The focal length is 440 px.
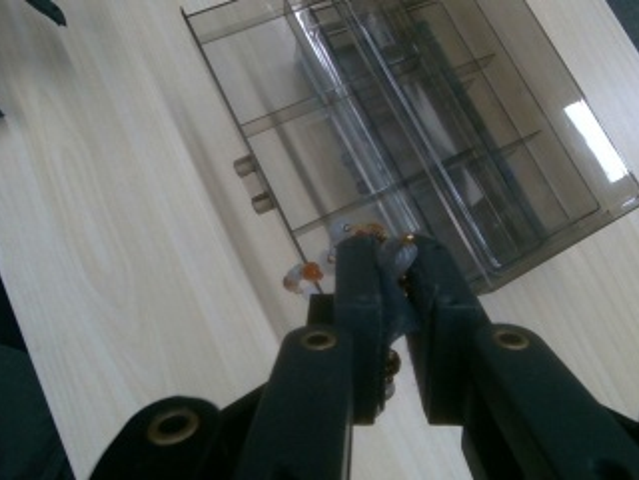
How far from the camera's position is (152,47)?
358mm

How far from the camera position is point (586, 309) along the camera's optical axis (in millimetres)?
352

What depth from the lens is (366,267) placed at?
96 millimetres

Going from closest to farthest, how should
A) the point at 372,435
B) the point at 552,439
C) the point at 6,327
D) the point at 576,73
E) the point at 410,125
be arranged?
the point at 552,439 < the point at 410,125 < the point at 372,435 < the point at 6,327 < the point at 576,73

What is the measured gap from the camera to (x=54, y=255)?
313 millimetres

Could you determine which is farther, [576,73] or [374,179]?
[576,73]

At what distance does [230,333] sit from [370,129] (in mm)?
173

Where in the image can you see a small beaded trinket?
[384,253]

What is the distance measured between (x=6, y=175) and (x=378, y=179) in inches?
10.39

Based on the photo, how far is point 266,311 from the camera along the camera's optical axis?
1.053 ft

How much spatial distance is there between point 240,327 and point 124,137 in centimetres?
16.9

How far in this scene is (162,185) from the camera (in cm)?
33.3

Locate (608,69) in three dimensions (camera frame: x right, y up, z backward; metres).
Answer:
(0.289, 0.171, -0.414)

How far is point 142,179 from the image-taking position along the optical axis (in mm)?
333

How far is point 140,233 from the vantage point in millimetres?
323

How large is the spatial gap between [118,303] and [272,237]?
0.116 meters

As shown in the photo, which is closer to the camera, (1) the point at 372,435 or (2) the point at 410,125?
(2) the point at 410,125

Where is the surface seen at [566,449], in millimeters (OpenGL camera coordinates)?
(29, -24, -49)
